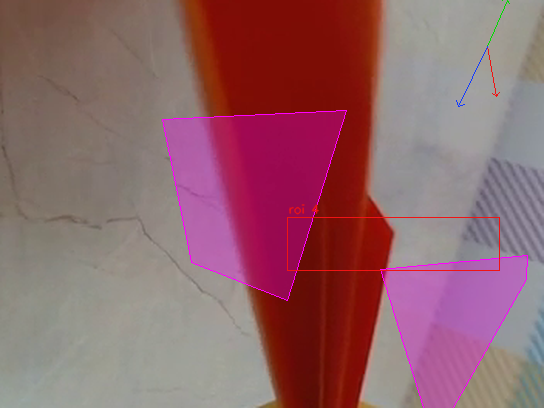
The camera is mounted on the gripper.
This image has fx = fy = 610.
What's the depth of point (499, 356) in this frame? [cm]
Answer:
55
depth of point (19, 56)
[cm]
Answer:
12
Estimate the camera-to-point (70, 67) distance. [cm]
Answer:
13
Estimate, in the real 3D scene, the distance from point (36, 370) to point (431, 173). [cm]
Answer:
29
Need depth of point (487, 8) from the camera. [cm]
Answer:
38
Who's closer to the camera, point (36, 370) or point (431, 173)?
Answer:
point (36, 370)
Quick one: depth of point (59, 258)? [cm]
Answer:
14
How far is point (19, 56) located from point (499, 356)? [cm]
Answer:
53
